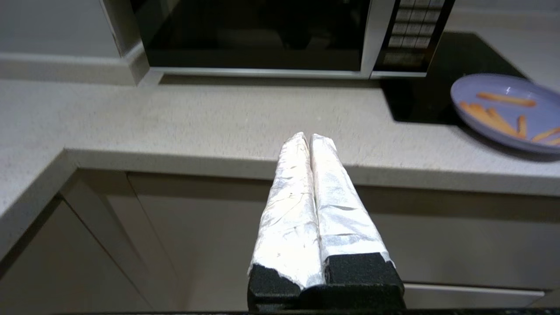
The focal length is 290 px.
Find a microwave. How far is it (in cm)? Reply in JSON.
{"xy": [364, 40], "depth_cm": 44.7}
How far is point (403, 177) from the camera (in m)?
0.380
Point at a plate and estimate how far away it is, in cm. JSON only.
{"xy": [484, 115], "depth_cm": 43.6}
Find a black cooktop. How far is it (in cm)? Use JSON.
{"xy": [418, 97], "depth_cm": 47.9}
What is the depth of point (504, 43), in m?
0.689
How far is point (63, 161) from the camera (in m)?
0.392
